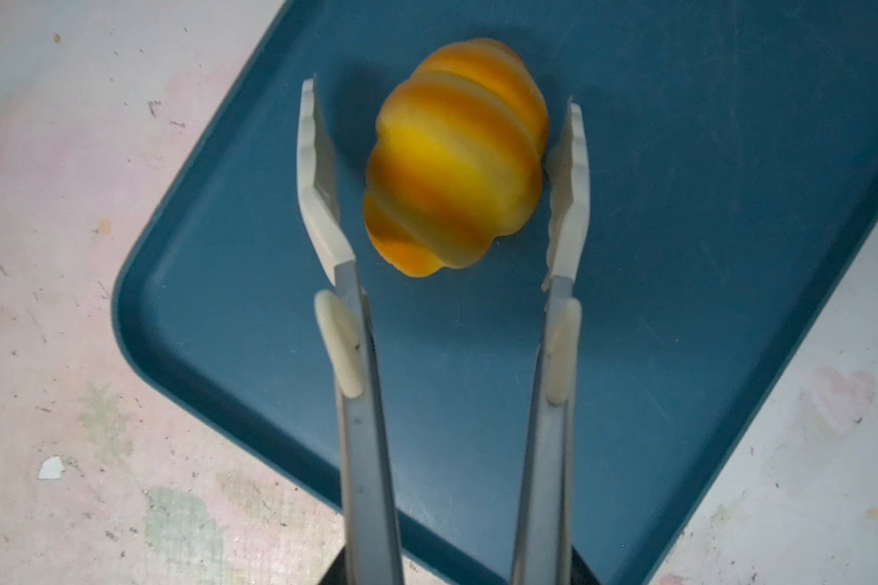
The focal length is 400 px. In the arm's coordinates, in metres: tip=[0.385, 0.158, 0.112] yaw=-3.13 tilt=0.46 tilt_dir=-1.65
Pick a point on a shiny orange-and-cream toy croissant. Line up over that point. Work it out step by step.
Shiny orange-and-cream toy croissant: pixel (455, 177)
Where the gripper would land: (438, 447)
Offset right in the picture ≈ 0.005 m
Offset up in the picture ≈ 0.098 m
Picture right, in the arm's axes = (cos(yaw), sin(yaw)) = (cos(-3.13), sin(-3.13)) = (-1.000, -0.012)
Picture up, in the arm's axes = (-sin(yaw), cos(yaw)) = (0.012, -1.000)
Move = offset right × picture right + offset up × picture up = 0.005 × (-1.000, -0.012) + 0.098 × (0.012, -1.000) = (-0.004, -0.098) m
New position = tip + move = (0.385, 0.158) + (-0.004, -0.098) = (0.381, 0.060) m
Length of the move = √((-0.004)² + (-0.098)²) = 0.098 m
Already lined up (within 0.02 m)? 0.098 ≥ 0.02, so no
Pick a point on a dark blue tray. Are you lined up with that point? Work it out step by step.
Dark blue tray: pixel (763, 89)
Where the gripper would land: (438, 447)
Offset right in the picture ≈ 0.156 m
Offset up in the picture ≈ 0.158 m
Picture right, in the arm's axes = (cos(yaw), sin(yaw)) = (cos(-3.13), sin(-3.13)) = (-1.000, -0.012)
Picture up, in the arm's axes = (-sin(yaw), cos(yaw)) = (0.012, -1.000)
Move = offset right × picture right + offset up × picture up = 0.156 × (-1.000, -0.012) + 0.158 × (0.012, -1.000) = (-0.154, -0.160) m
New position = tip + move = (0.385, 0.158) + (-0.154, -0.160) = (0.231, -0.002) m
Length of the move = √((-0.154)² + (-0.160)²) = 0.222 m
Lined up (within 0.02 m)? 0.222 ≥ 0.02, so no
